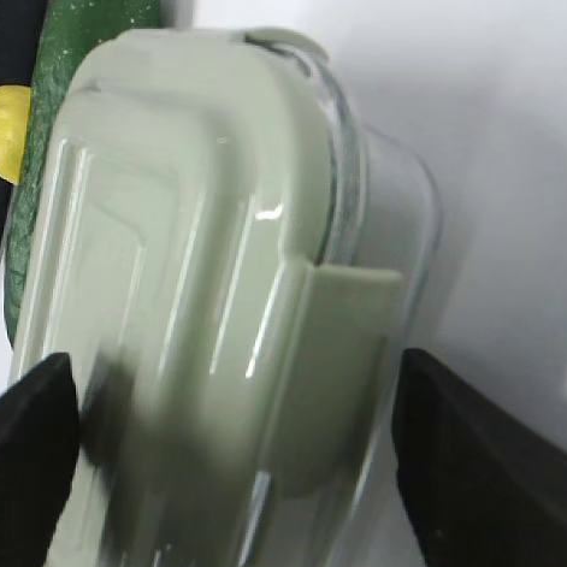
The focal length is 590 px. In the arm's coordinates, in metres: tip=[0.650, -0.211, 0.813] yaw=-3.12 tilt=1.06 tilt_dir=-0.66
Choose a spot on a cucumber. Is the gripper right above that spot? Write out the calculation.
Cucumber: pixel (76, 24)
Spot straight below the gripper: (232, 390)
Gap right in the image: about -0.091 m
Gap up in the image: about 0.126 m
Image right, in the arm's axes = (cos(yaw), sin(yaw)) = (cos(-3.12), sin(-3.12)) = (-1.000, -0.022)
Image up, in the arm's axes = (-sin(yaw), cos(yaw)) = (0.022, -1.000)
Move = gap right * image right + gap up * image up = -0.091 * (-1.000, -0.022) + 0.126 * (0.022, -1.000) = (0.094, -0.124) m
Goal = tip + move = (0.650, -0.211) + (0.094, -0.124) = (0.744, -0.335) m
Distance to move = sqrt(0.094^2 + (-0.124)^2) = 0.156 m
Lined up (within 0.02 m)? 0.156 >= 0.02, so no
